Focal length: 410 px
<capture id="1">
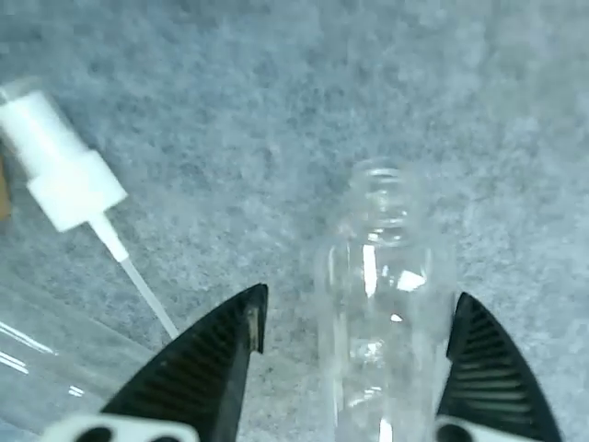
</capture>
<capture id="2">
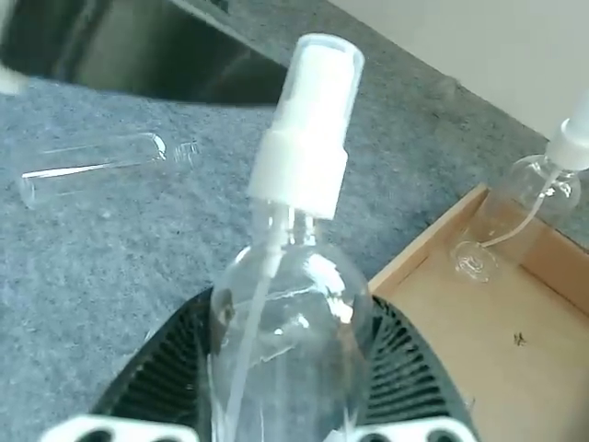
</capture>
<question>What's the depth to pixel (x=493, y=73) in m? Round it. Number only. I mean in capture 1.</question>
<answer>0.12</answer>
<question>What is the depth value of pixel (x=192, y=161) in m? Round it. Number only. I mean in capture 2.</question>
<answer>0.31</answer>
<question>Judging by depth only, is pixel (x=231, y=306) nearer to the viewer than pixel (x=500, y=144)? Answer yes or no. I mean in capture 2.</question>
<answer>yes</answer>
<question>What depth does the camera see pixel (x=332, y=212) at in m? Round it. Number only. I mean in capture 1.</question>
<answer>0.14</answer>
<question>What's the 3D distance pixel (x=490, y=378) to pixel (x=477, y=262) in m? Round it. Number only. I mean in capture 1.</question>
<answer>0.06</answer>
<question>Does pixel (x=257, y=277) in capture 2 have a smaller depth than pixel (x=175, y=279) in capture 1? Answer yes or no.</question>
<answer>yes</answer>
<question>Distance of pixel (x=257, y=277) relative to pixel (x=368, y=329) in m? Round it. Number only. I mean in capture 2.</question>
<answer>0.03</answer>
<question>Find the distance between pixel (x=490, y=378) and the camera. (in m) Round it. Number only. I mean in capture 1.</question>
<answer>0.09</answer>
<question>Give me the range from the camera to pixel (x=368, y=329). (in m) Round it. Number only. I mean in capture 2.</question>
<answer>0.10</answer>
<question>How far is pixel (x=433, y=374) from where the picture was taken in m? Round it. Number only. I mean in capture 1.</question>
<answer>0.16</answer>
